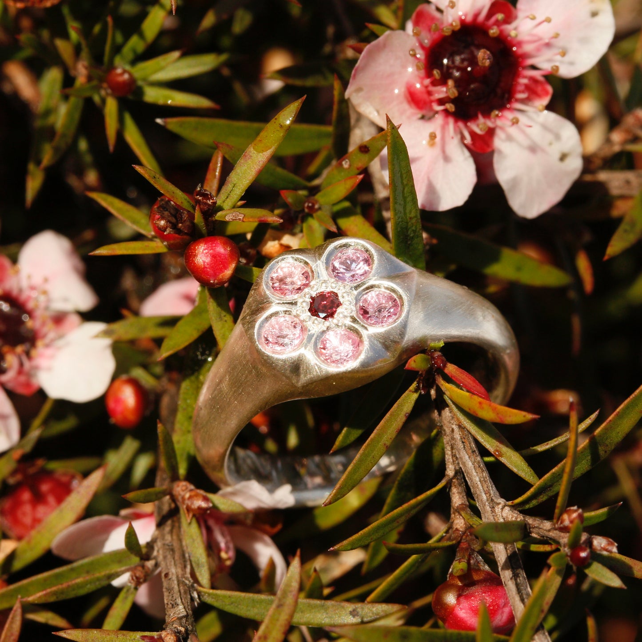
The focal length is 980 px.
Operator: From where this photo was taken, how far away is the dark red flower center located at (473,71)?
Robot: 7 centimetres
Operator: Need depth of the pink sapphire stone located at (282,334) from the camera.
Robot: 6 centimetres
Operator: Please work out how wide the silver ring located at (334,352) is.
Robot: 2 centimetres
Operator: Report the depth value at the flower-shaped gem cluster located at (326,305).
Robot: 6 centimetres
